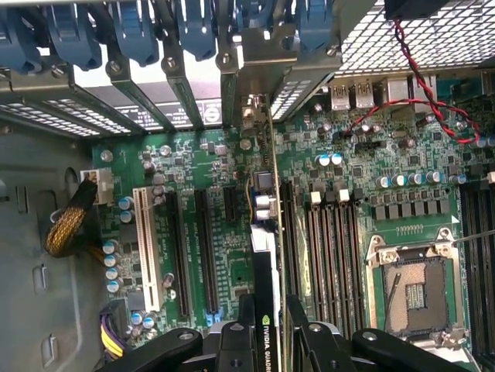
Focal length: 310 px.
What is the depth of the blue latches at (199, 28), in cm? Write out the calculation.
True span ≈ 1.1 cm
Opposite edges: (179, 31), (212, 27)
Span in pixels = √((212 - 179)² + (31 - 27)²) = 33 px
Depth = focal length · true span / span in pixels = 310 · 1.1 / 33 = 10.3 cm
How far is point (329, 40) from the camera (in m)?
0.107
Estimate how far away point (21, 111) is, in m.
0.133
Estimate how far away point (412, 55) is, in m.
0.171
